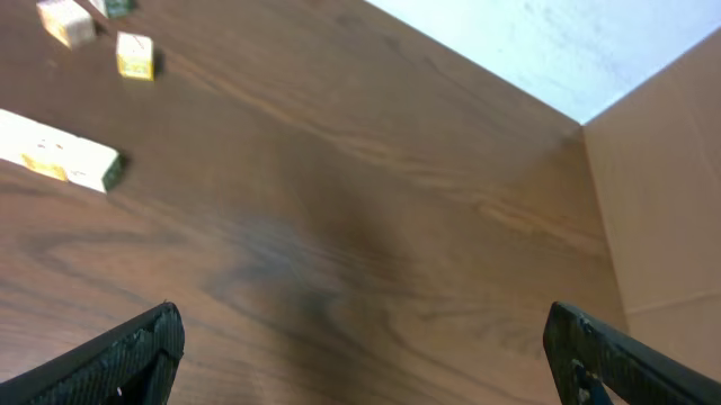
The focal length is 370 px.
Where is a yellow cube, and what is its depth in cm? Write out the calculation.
Position in the image: (133, 44)
Endpoints: (135, 35), (135, 78)
Span in the image = 78 - 35 = 43 px
Actual span ≈ 4.3 cm
Depth = focal length · actual span / span in the image = 370 · 4.3 / 43 = 37.0 cm
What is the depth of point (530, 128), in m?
0.680
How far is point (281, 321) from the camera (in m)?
0.340
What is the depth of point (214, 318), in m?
0.318
